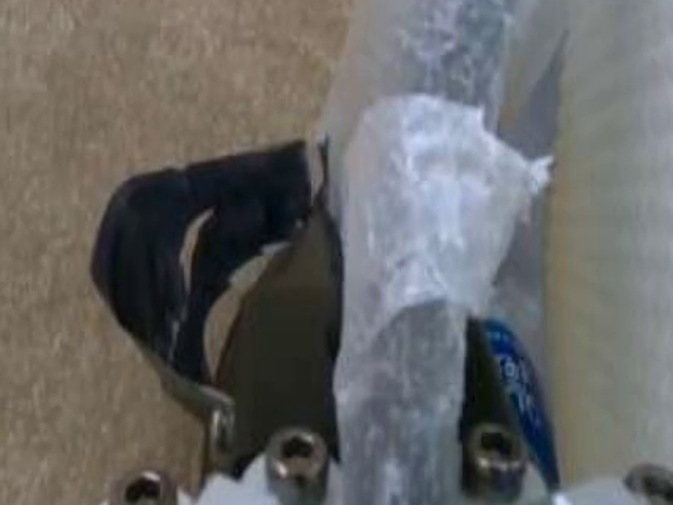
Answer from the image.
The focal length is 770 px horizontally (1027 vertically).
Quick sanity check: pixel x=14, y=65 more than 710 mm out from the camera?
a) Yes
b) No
b)
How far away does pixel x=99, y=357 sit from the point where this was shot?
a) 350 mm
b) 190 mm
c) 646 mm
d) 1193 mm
a)
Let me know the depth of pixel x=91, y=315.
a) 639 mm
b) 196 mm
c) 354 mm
c)
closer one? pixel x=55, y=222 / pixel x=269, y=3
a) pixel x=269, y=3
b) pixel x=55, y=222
b)
